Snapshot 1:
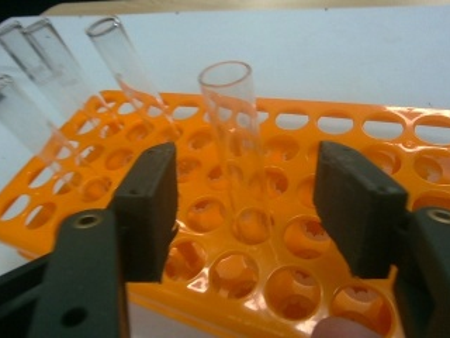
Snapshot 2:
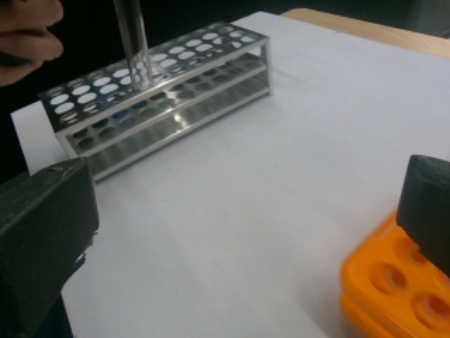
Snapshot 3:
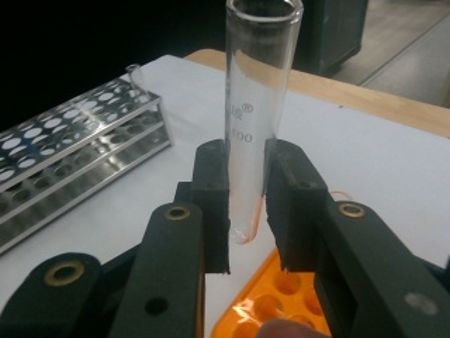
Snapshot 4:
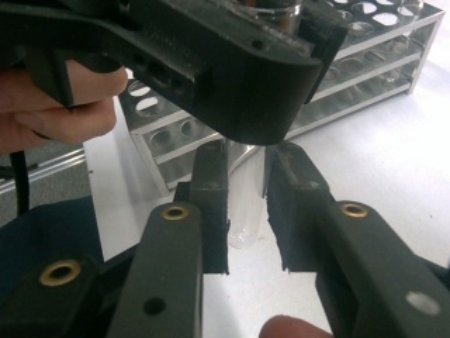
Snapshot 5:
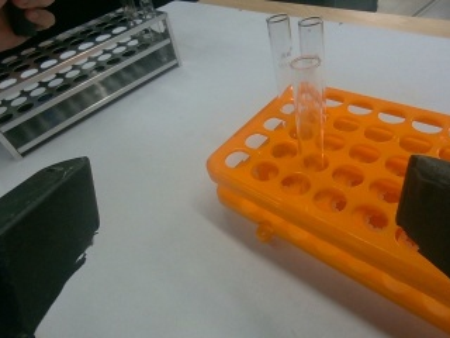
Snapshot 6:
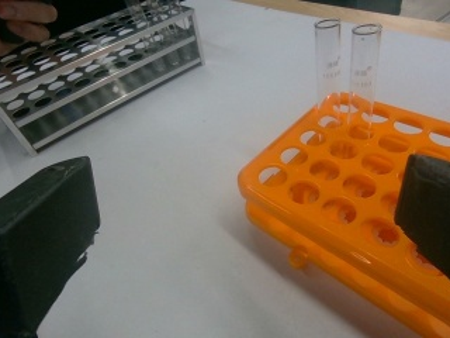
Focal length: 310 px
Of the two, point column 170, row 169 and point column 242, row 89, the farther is point column 242, row 89.
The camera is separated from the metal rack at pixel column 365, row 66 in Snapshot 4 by 24.2 cm.
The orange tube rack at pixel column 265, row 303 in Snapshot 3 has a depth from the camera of 19.6 cm.
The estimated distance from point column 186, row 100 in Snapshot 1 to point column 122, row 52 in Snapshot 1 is 6.9 cm.
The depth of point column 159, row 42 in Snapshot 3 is 83.7 cm.
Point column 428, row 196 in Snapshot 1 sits 12.0 cm from the camera.
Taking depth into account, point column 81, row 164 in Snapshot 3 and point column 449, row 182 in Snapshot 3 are 39.0 cm apart.
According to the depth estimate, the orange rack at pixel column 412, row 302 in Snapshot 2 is 14.7 cm from the camera.
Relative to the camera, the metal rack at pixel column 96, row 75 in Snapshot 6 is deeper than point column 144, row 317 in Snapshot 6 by 16.0 cm.
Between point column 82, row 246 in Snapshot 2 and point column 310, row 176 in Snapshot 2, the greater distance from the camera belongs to point column 310, row 176 in Snapshot 2.
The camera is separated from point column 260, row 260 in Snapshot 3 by 27.1 cm.
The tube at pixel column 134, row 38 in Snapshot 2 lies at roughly 29.7 cm from the camera.
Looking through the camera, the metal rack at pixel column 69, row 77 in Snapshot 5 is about 36.2 cm away.
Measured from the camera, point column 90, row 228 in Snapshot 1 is 6.9 cm away.
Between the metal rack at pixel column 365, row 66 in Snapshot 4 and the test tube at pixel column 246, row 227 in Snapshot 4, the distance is 19.8 cm.
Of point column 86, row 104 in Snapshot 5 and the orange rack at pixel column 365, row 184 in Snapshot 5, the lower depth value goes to the orange rack at pixel column 365, row 184 in Snapshot 5.
